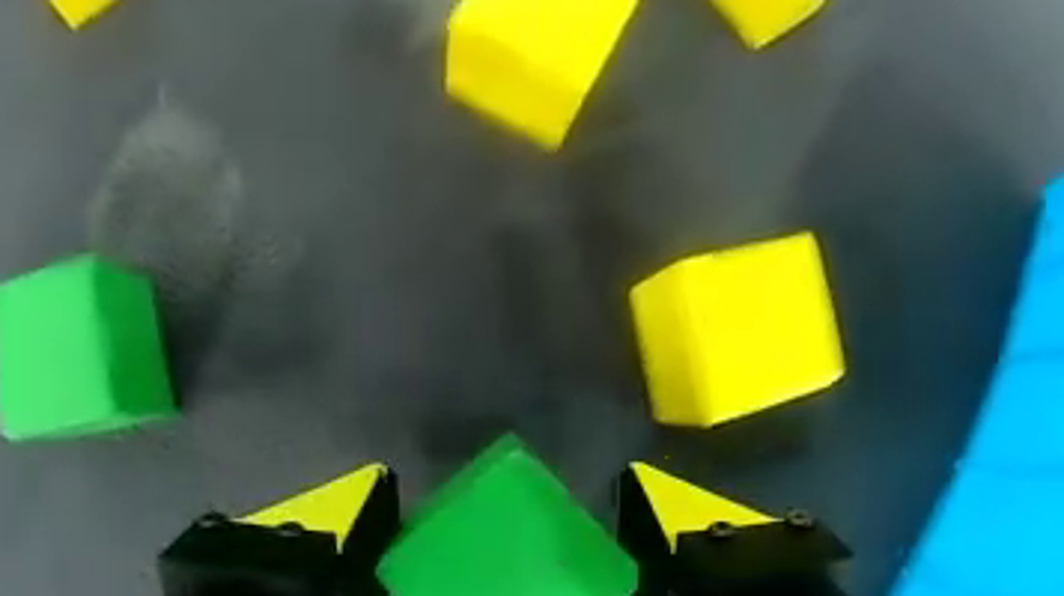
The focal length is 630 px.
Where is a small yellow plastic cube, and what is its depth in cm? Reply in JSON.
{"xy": [737, 335], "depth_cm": 10.8}
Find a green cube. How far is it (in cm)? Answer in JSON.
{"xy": [76, 356], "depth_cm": 9.0}
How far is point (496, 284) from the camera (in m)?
0.133
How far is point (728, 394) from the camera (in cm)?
10.5
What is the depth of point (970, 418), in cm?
14.2
